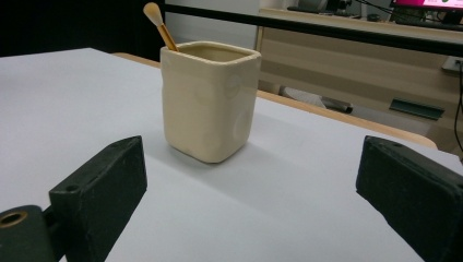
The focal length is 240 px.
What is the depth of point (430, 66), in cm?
104.8
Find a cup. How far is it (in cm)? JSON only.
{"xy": [209, 100], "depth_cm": 20.5}
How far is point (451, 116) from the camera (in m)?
1.08
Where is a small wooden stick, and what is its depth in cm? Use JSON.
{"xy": [159, 24], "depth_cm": 19.9}
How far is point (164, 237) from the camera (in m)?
0.17
